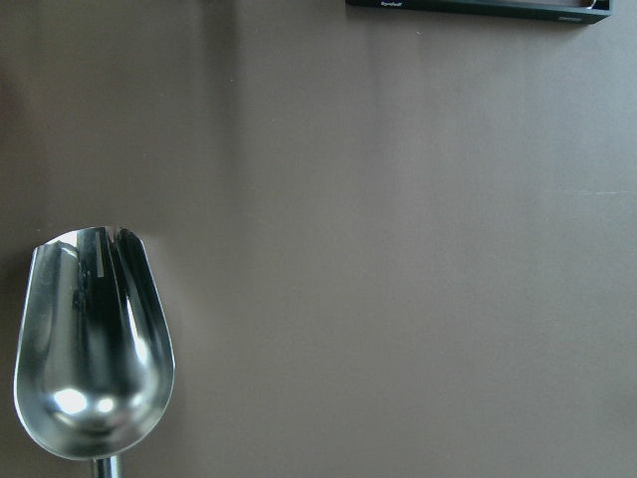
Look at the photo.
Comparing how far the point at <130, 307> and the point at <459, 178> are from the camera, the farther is the point at <459, 178>.
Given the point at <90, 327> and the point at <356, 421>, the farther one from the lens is the point at <356, 421>.
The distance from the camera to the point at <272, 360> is 345 mm.
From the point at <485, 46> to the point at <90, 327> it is 357 mm.
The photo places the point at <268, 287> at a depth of 344 mm.
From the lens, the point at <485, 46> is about 365 mm away.
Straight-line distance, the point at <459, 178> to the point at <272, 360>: 202 mm.
